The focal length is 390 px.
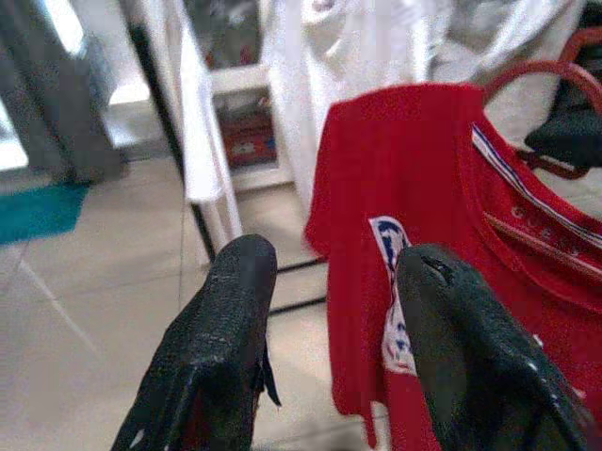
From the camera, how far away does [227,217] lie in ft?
2.699

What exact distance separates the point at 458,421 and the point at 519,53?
0.763 meters

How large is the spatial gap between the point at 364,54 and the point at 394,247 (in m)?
0.404

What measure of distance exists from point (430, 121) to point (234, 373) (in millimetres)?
280

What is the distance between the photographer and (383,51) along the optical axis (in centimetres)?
61.6

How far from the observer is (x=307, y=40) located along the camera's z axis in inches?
26.51

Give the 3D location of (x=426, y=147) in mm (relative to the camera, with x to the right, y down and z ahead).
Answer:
(103, -64, 311)

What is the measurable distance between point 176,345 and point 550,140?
259mm

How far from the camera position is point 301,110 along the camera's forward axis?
0.768 meters

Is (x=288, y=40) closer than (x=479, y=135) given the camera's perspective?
No

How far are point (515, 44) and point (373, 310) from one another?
1.605 feet

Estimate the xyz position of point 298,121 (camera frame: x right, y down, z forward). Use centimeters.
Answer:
(-0.6, -21.4, 78.8)

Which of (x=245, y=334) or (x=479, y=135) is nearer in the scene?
(x=245, y=334)

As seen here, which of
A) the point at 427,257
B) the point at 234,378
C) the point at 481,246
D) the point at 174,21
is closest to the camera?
the point at 234,378

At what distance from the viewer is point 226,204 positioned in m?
0.785

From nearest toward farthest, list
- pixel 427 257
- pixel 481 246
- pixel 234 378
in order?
pixel 234 378
pixel 427 257
pixel 481 246

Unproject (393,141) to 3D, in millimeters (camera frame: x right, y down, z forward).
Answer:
(82, -74, 337)

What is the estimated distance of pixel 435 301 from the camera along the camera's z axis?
0.250 ft

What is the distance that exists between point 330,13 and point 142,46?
1.002 ft

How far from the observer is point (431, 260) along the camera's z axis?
0.276 ft

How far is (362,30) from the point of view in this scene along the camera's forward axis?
0.619 meters

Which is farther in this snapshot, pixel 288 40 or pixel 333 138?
pixel 288 40

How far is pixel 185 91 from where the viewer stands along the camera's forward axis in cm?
63.2
